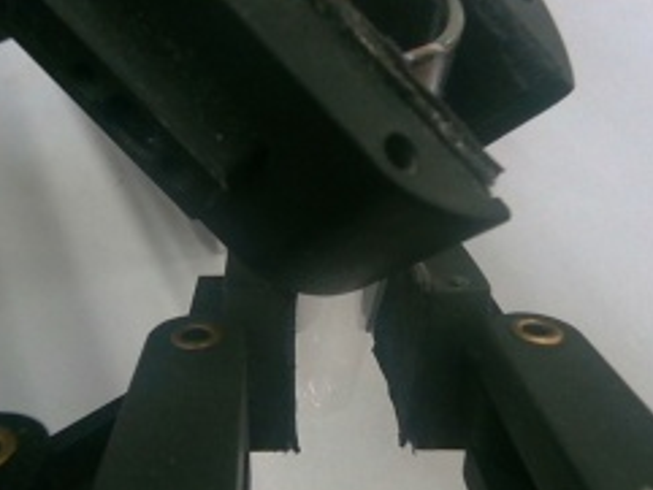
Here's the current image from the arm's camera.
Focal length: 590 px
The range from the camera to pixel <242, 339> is 82 mm.
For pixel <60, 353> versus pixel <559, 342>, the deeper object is pixel <60, 353>.
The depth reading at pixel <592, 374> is 77 mm.
